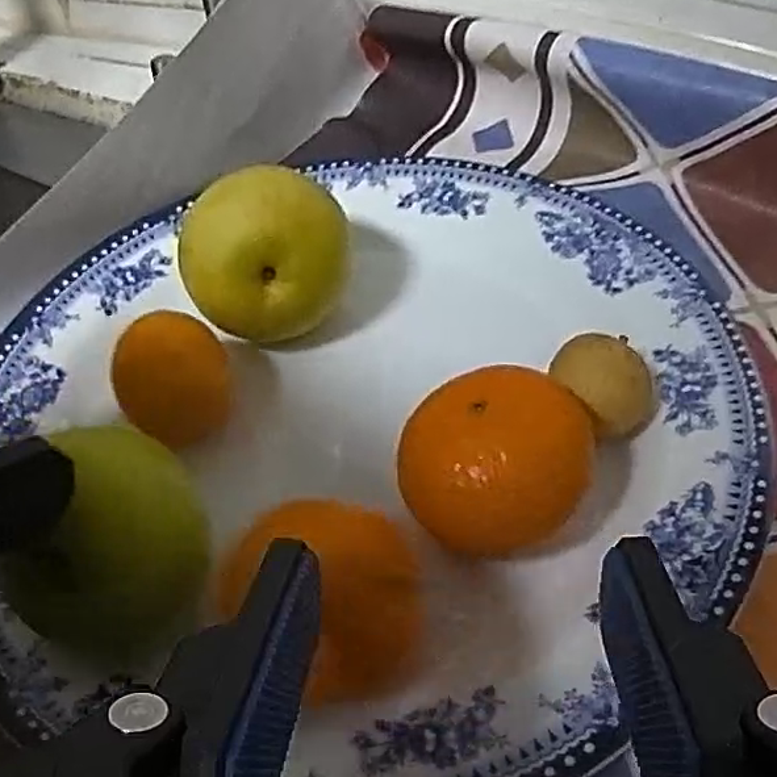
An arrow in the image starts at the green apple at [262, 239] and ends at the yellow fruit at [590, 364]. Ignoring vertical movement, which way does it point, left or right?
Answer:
Right.
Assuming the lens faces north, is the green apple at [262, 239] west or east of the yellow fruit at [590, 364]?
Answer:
West.
